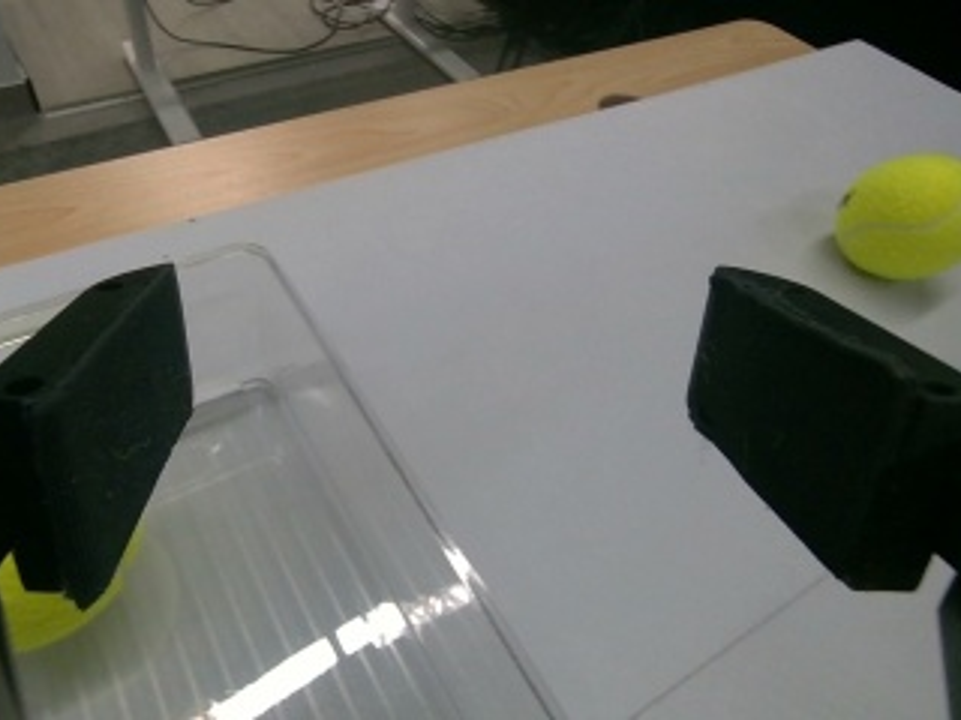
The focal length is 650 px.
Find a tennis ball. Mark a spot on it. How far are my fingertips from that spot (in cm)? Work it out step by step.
Where the fingertips would meet: pixel (427, 331), depth: about 10.8 cm
Tennis ball: pixel (917, 202), depth: about 32.4 cm
Forward = object depth - fingertip depth = 32.4 - 10.8 = 21.6 cm
Right of the fingertips: about 25.5 cm
Down from the fingertips: about -7.5 cm
Total distance = sqrt(forward^2 + right^2 + down^2) = sqrt(21.6^2 + 25.5^2 + (-7.5)^2) = 34.2 cm
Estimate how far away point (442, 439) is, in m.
0.273
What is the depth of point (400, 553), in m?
0.239
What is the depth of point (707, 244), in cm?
37.1
